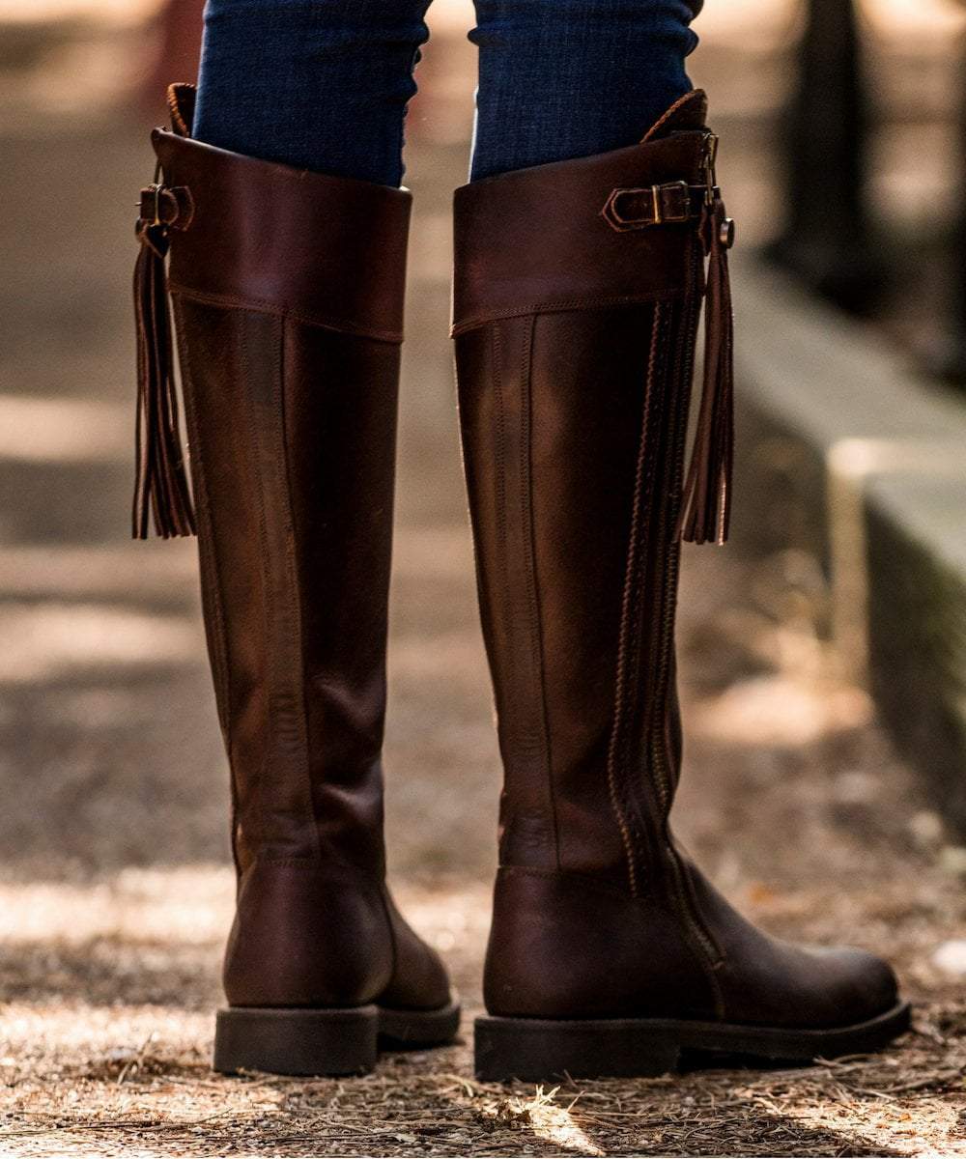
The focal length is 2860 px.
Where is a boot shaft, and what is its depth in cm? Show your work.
Location: (582, 482)
Edge pixels: (576, 870), (587, 157)
Apparent size = √((587 - 576)² + (870 - 157)²) = 713 px
True size ≈ 32.8 cm
Distance from the camera = focal length · true size / apparent size = 2860 · 32.8 / 713 = 131.6 cm
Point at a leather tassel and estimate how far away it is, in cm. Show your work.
Location: (716, 398)
Edge pixels: (705, 540), (719, 199)
Apparent size = √((719 - 705)² + (540 - 199)²) = 341 px
True size ≈ 15.8 cm
Distance from the camera = focal length · true size / apparent size = 2860 · 15.8 / 341 = 132.5 cm
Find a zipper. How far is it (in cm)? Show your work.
Location: (666, 637)
Edge pixels: (706, 139), (706, 956)
Apparent size = 956 - 139 = 817 px
True size ≈ 38.8 cm
Distance from the camera = focal length · true size / apparent size = 2860 · 38.8 / 817 = 135.8 cm
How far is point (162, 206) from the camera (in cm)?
133.9
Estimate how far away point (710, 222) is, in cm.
131.3
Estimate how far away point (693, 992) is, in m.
1.358
